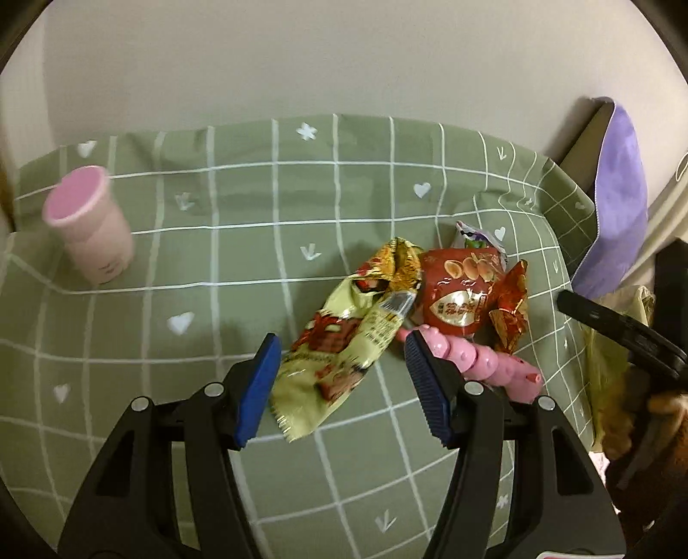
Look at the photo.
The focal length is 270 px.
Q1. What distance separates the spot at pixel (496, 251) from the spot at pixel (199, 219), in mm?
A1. About 238 millimetres.

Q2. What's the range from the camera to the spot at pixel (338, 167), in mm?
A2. The spot at pixel (338, 167) sits about 196 millimetres away.

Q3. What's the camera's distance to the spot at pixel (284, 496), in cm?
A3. The depth is 10.3 centimetres.

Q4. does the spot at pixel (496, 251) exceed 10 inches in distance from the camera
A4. No

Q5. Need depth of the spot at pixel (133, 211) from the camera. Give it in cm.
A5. Somewhere near 15.1 centimetres.

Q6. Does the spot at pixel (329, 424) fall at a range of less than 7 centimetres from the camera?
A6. No

